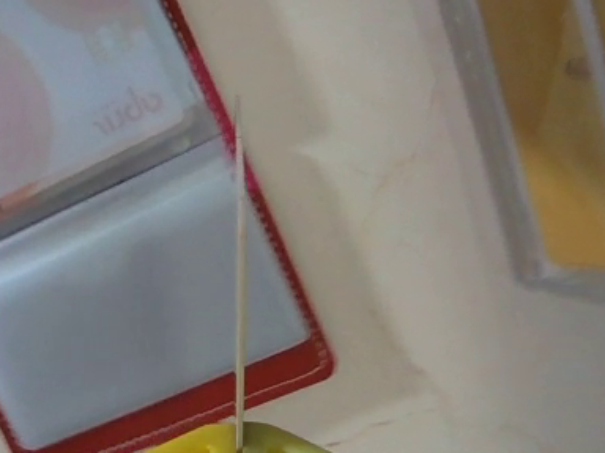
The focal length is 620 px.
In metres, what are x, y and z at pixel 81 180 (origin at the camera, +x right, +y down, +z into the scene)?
(-0.061, -0.013, 0.165)

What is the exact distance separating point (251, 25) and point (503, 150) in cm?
7.6

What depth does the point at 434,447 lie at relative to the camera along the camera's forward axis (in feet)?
0.625

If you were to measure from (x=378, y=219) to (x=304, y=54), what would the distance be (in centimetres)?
5.0

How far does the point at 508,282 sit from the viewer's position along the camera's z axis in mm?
182

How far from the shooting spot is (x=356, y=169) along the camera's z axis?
0.575 feet

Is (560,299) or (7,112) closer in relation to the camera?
(7,112)

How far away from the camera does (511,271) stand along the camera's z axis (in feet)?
0.595

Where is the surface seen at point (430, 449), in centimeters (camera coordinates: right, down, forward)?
(3.8, 6.7, 19.1)

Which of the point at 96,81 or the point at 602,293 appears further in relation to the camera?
the point at 602,293

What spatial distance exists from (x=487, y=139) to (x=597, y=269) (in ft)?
0.147

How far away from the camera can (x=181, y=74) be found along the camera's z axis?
16.1cm

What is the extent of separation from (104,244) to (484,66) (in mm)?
114

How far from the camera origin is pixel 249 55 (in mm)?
169

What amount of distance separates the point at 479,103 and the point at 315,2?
0.052 metres

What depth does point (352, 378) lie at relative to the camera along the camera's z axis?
186 millimetres

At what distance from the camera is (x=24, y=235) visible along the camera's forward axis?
16.7cm

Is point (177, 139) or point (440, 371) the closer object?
point (177, 139)

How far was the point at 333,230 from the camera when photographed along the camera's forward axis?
178 millimetres

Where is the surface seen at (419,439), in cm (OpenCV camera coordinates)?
(3.5, 6.4, 19.0)

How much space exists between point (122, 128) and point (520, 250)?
0.115m
